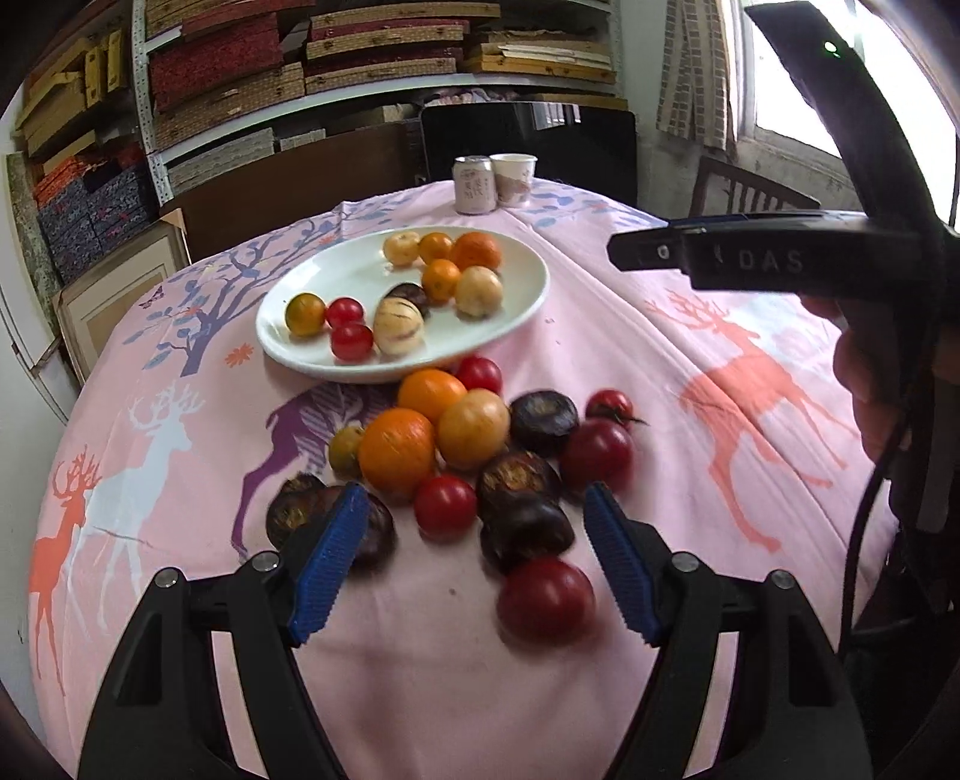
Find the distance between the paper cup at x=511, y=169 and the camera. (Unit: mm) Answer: The depth is 494 millimetres.
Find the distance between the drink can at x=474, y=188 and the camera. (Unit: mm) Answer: The depth is 498 millimetres.
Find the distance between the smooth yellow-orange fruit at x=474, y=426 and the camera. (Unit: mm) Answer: The depth is 178 millimetres.
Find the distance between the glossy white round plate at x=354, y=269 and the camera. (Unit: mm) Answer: The depth is 375 millimetres.
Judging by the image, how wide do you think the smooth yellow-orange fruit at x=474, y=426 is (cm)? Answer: 4.1 centimetres
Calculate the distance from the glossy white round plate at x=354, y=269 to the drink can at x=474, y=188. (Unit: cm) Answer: Somewhere around 25.2 centimetres.
